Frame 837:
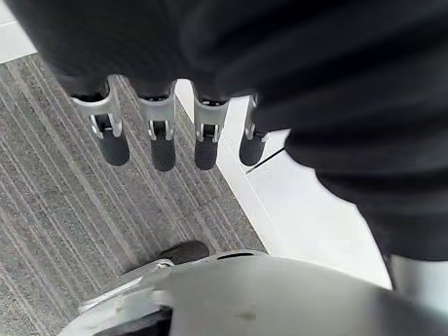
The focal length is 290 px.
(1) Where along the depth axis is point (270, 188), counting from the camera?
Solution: around 573 millimeters
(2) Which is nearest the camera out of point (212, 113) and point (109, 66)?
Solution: point (109, 66)
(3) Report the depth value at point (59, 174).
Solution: around 527 millimeters
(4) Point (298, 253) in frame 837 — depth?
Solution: around 623 millimeters
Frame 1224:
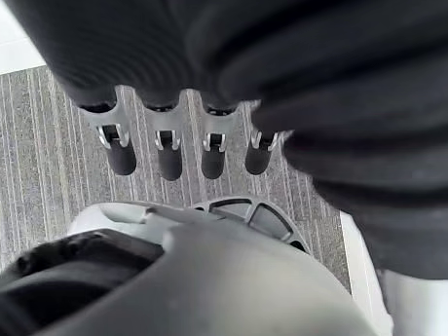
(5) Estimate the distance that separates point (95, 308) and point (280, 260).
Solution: around 69 millimeters
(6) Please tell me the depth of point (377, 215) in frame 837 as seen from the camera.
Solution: around 61 millimeters
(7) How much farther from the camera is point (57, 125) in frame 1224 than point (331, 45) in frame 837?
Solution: 566 millimeters
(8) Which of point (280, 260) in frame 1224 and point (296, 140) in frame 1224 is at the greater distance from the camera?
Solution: point (280, 260) in frame 1224
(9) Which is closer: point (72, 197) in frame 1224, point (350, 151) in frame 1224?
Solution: point (350, 151) in frame 1224
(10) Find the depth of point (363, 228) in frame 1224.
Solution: around 74 millimeters
